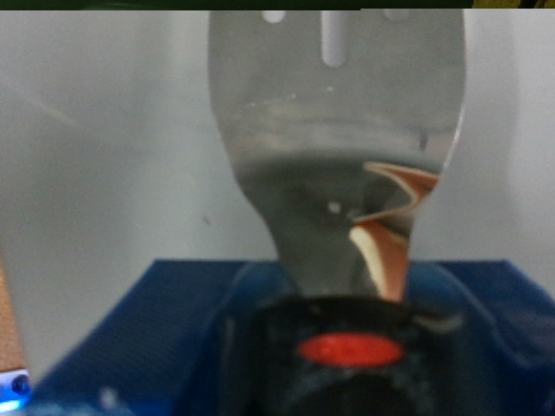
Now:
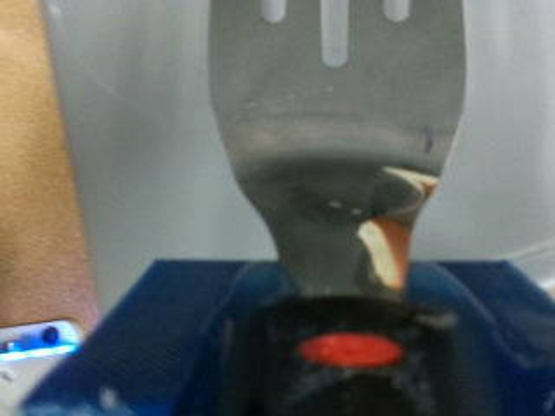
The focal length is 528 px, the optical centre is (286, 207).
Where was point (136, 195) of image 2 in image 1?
[59, 256]
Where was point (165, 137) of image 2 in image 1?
[91, 189]
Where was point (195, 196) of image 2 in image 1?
[125, 257]
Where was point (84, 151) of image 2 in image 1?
[2, 207]
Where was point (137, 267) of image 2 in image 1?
[63, 342]
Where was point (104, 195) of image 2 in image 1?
[25, 257]
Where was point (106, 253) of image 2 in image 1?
[28, 326]
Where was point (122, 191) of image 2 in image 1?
[44, 252]
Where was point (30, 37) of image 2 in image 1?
out of view
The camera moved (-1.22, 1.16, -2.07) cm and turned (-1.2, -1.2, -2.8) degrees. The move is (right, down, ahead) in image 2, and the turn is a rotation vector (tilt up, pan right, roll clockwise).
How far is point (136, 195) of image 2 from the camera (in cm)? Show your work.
Match in image 1: (59, 256)
Lens distortion: small
Corrected for the turn = (59, 256) rotated by (1.2, 1.2, 2.8) degrees = (70, 234)
Disparity in x = 70 - 136 = -66 px
Pixels from centre = 70 - 286 = -216 px
Depth = (focal length · move right - pixels from centre · move ahead) / disparity = (528 · (-1.22) - (-216) · (-2.07)) / (-66) = (-644.16 - 447.12) / (-66) = -1091.28 / (-66) = 16.5 cm
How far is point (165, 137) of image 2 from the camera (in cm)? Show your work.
Match in image 1: (91, 189)
Lens distortion: small
Corrected for the turn = (91, 189) rotated by (1.2, 1.2, 2.8) degrees = (105, 169)
Disparity in x = 105 - 165 = -60 px
Pixels from centre = 105 - 286 = -181 px
Depth = (focal length · move right - pixels from centre · move ahead) / disparity = (528 · (-1.22) - (-181) · (-2.07)) / (-60) = (-644.16 - 374.67) / (-60) = -1018.83 / (-60) = 17.0 cm
